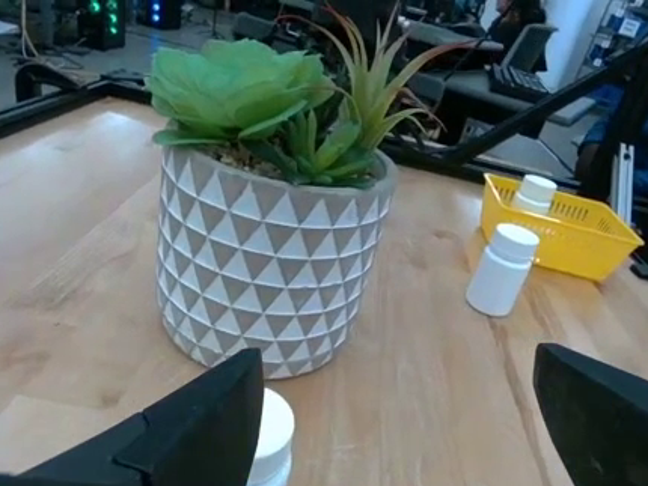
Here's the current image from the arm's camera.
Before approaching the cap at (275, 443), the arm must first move 1.5 inches left and 2.3 inches down.
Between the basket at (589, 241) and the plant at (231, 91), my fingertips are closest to the plant.
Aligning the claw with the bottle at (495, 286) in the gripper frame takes 4.2 inches right and 3.5 inches down.
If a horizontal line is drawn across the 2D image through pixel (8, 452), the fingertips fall above it.
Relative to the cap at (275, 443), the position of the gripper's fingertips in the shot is higher.
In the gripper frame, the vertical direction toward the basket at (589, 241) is down.
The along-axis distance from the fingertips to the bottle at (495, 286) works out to 10.8 inches.
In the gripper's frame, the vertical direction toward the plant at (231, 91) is up.
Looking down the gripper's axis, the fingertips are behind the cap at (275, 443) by 1.8 inches.
